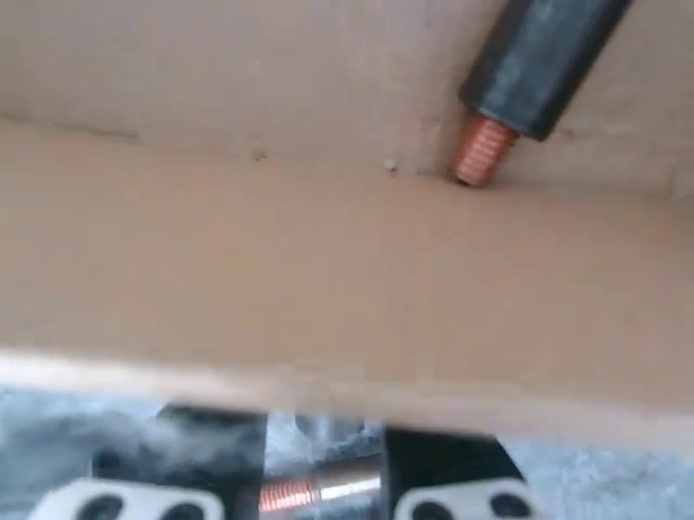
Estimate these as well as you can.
Prompt: How far is the point at <377, 216> from where the picture was taken (m)? Answer in a sentence.
Response: The camera is 0.076 metres from the point at <377, 216>.

Prompt: How far is the point at <593, 55> from where the picture was taken (m)? Answer in a sentence.
Response: The camera is 0.077 metres from the point at <593, 55>.

Prompt: How far is the point at <29, 88> from where the picture was taken (m)? Answer in a sentence.
Response: The camera is 0.093 metres from the point at <29, 88>.

